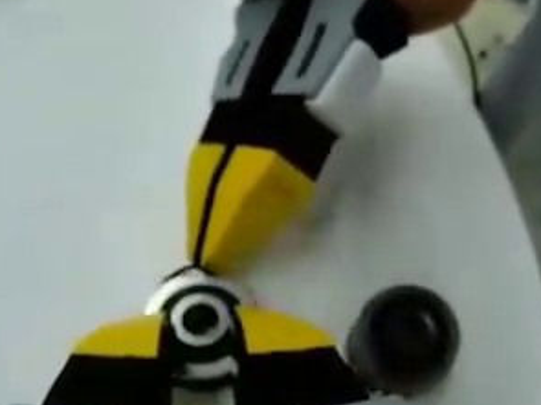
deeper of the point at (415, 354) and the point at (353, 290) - the point at (353, 290)
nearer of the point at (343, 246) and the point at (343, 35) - the point at (343, 35)
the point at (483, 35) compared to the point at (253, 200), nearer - the point at (253, 200)
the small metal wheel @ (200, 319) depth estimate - 13.0 cm
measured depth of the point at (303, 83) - 13.4 cm
